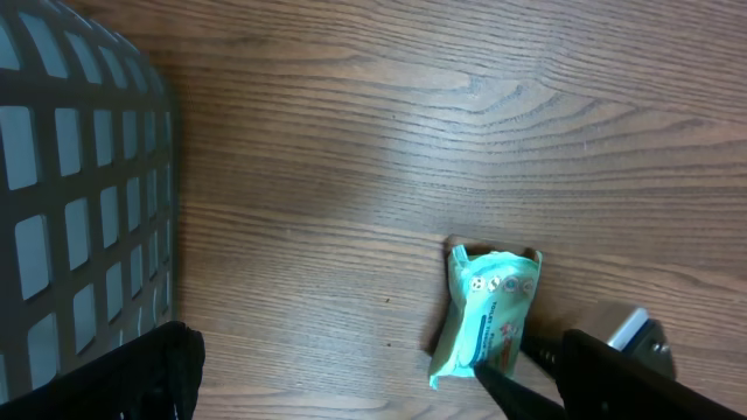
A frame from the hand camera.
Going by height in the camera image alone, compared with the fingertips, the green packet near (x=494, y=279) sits higher.
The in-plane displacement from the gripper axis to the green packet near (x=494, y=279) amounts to 9.0 cm to the right and 10.0 cm down.
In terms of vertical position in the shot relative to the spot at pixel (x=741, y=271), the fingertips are further down.
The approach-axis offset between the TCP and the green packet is 16.4 cm.
